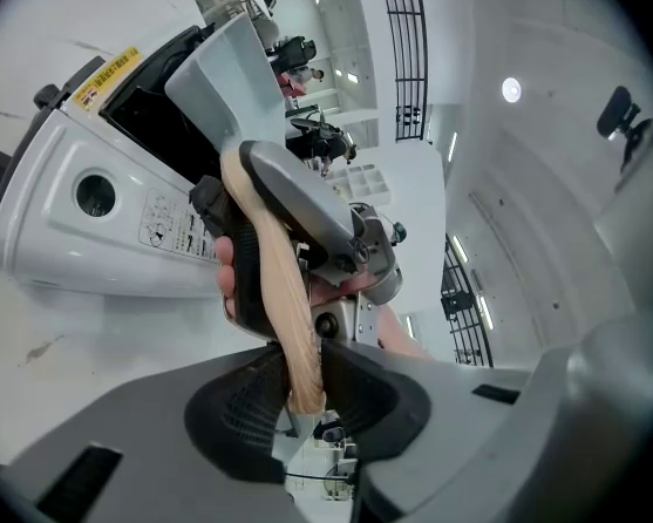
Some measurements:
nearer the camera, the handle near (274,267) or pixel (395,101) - The handle near (274,267).
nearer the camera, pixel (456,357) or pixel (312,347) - Pixel (312,347).
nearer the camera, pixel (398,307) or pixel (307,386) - Pixel (307,386).
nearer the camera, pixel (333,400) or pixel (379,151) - Pixel (333,400).
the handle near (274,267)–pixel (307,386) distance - 3 in.
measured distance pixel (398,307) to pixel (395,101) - 163 in.
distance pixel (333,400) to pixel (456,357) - 176 in.
